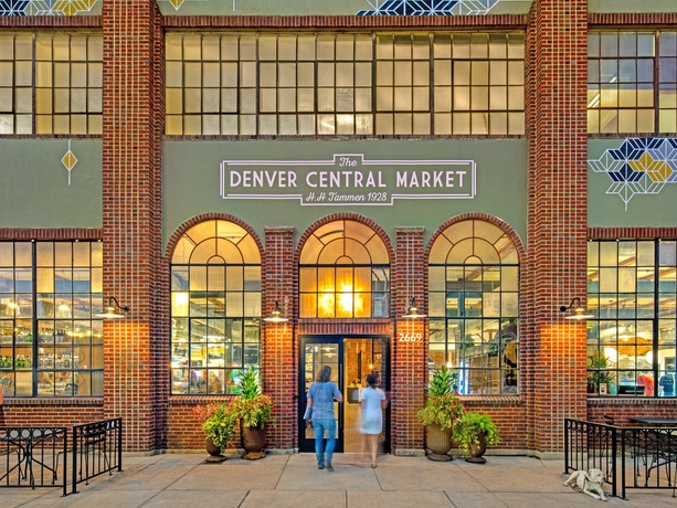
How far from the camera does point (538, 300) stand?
1194cm

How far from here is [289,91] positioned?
12.7 metres

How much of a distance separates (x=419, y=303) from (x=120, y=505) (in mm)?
6446

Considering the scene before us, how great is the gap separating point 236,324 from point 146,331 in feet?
5.89

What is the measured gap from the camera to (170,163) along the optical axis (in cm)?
1258

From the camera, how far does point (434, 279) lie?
1241 centimetres

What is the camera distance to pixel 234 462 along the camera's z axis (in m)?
11.4

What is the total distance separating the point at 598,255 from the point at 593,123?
9.11 ft

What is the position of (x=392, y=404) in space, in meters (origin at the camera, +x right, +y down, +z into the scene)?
(1.09, 3.04, 11.99)

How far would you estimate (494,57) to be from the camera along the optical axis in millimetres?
12671

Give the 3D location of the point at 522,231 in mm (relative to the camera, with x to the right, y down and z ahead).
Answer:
(3836, -471, 12345)

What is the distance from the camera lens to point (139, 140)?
12.2 metres

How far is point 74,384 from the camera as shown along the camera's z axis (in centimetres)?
1232

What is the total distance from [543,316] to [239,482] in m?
6.57

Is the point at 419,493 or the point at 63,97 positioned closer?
the point at 419,493

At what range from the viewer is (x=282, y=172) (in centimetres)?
1248

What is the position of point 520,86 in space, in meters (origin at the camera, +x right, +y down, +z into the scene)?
(3.89, -3.57, 12.66)

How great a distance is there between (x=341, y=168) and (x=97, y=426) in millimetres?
6690

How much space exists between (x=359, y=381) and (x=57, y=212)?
7.12 m

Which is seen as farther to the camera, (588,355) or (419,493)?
(588,355)
